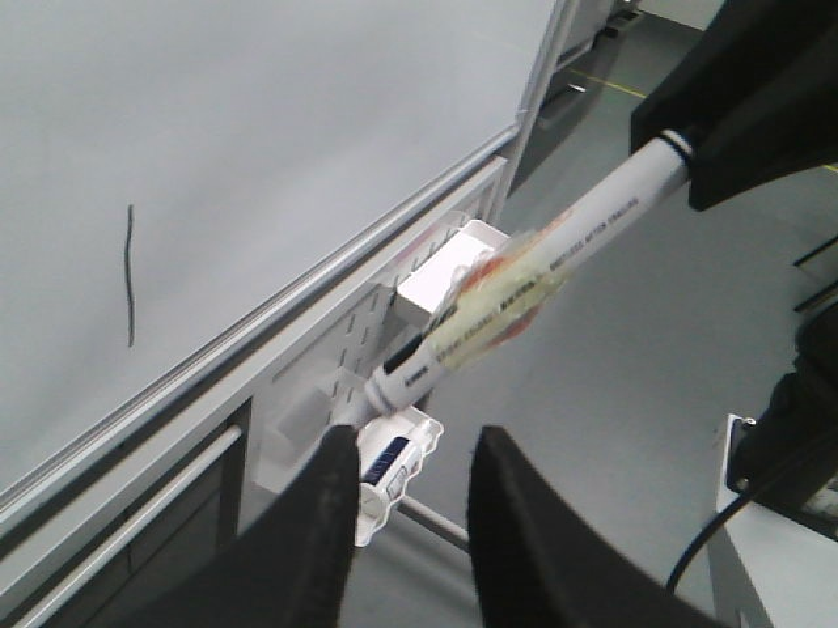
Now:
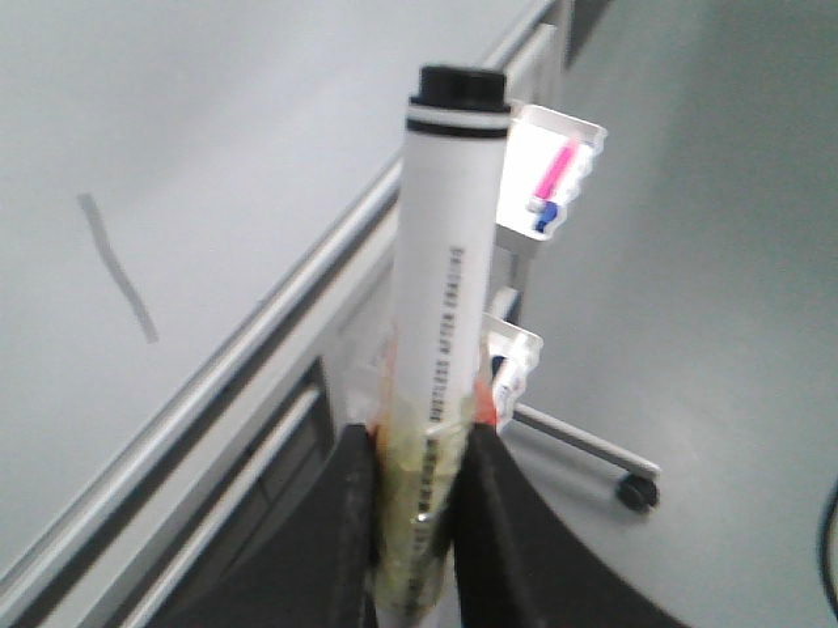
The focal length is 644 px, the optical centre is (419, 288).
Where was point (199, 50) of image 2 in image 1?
[246, 116]
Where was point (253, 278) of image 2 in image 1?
[226, 308]
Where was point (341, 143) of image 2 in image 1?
[323, 212]
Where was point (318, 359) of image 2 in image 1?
[250, 399]
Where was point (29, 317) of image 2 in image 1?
[59, 294]
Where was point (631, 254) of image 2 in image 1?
[533, 372]
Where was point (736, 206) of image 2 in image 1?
[630, 347]
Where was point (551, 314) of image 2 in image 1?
[452, 414]
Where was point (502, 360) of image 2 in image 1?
[405, 442]
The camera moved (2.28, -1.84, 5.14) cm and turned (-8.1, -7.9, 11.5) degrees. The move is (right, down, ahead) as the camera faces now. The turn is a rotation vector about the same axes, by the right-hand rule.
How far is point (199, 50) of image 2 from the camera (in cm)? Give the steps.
Match in image 1: (246, 116)
Lens distortion: small
With the camera's turn undone = (246, 116) rotated by (8.1, 7.9, -11.5) degrees = (292, 52)
Disparity in x = 292 - 199 = 93 px
Pixels from centre = 292 - 419 = -127 px
Depth = (focal length × move right - pixels from centre × move ahead) / disparity = (644 × 2.28 - (-127) × 5.14) / 93 = (1468.32 - (-652.78)) / 93 = 2121.1 / 93 = 22.8 cm
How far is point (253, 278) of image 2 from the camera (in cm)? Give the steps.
Match in image 1: (226, 308)
Lens distortion: small
With the camera's turn undone = (226, 308) rotated by (8.1, 7.9, -11.5) degrees = (317, 246)
Disparity in x = 317 - 253 = 64 px
Pixels from centre = 317 - 419 = -102 px
Depth = (focal length × move right - pixels from centre × move ahead) / disparity = (644 × 2.28 - (-102) × 5.14) / 64 = (1468.32 - (-524.28)) / 64 = 1992.6 / 64 = 31.1 cm
